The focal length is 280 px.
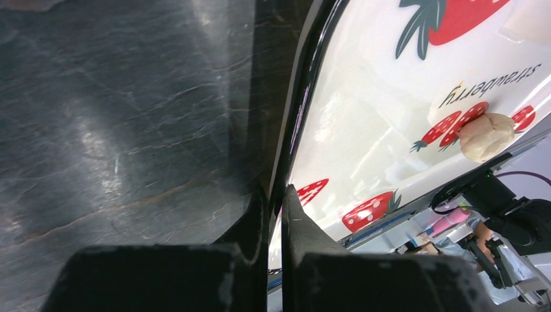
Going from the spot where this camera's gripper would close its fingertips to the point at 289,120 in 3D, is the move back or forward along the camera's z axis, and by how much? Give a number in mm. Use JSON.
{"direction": "back", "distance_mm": 41}

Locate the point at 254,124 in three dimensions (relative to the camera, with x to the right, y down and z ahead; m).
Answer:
(-0.010, -0.012, 0.106)

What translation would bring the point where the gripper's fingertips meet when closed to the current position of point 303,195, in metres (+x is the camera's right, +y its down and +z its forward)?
(0.016, 0.006, 0.027)

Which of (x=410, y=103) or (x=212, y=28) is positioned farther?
(x=410, y=103)

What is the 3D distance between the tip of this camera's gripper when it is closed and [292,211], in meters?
0.043

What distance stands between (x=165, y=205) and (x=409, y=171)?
8.65 inches

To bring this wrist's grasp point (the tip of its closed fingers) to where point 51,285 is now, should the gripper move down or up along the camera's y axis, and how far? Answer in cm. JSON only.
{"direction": "down", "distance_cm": 3.8}

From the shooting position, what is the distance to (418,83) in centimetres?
13.9

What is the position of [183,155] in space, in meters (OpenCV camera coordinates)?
(-0.034, -0.001, 0.100)

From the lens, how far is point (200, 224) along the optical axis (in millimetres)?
145

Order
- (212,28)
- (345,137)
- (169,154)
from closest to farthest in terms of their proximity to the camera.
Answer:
(212,28) < (169,154) < (345,137)

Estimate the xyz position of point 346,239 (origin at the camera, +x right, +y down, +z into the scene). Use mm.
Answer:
(84, 103, 354)

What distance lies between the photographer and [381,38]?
0.100 meters

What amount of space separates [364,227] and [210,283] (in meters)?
0.346

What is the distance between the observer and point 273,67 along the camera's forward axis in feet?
0.294

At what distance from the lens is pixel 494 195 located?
18.56 inches

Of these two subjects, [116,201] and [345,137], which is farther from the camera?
[345,137]

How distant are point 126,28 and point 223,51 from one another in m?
0.024

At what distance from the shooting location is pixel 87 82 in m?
0.065

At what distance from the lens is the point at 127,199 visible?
0.337 ft

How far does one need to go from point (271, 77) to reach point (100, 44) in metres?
0.048

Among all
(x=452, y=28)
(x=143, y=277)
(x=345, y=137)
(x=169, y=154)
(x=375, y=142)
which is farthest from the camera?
(x=375, y=142)

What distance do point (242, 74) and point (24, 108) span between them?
0.174ft

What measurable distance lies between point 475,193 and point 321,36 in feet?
1.737

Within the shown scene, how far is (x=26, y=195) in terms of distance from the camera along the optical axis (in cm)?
8.0

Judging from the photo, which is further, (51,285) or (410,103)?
(410,103)

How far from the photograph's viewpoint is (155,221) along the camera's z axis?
0.123 meters
